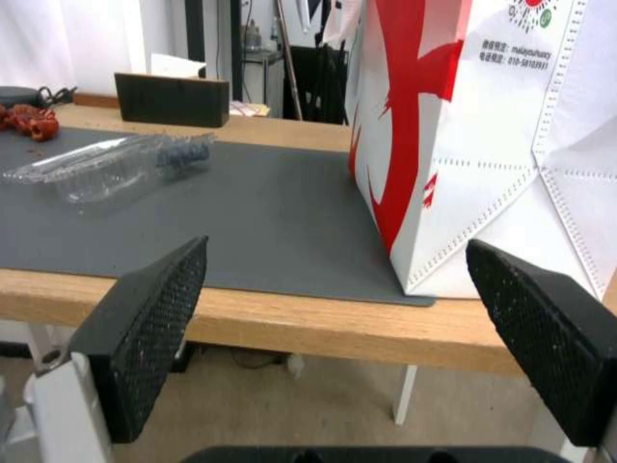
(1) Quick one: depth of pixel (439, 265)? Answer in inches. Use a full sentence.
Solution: Looking through the camera, pixel (439, 265) is about 10.4 in away.
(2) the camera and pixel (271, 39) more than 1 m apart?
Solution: yes
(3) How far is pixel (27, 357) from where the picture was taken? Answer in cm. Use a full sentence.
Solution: The estimated depth of pixel (27, 357) from the camera is 117.9 cm.
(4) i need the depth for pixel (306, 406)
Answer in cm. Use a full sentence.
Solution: Pixel (306, 406) sits 113.1 cm from the camera.
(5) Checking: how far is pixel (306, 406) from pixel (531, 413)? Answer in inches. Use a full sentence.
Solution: From pixel (306, 406) to pixel (531, 413) it is 33.9 in.
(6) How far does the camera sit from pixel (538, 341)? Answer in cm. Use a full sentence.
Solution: In this image, the depth of pixel (538, 341) is roughly 8.3 cm.
